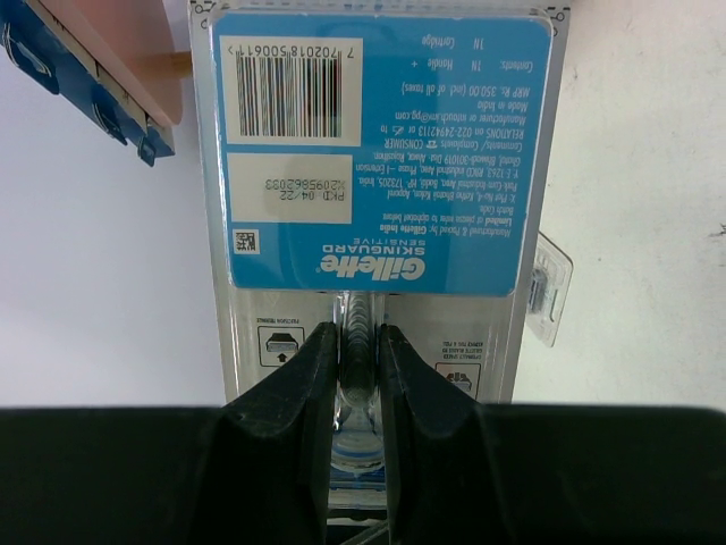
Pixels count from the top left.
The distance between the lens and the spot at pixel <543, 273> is 43 cm.
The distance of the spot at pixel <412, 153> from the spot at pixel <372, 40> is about 3 cm.
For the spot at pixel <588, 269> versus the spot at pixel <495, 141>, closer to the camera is the spot at pixel <495, 141>.
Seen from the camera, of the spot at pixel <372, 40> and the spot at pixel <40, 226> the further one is the spot at pixel <40, 226>.
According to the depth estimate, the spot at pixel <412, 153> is 12 cm from the camera.
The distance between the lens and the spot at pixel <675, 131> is 27 cm.
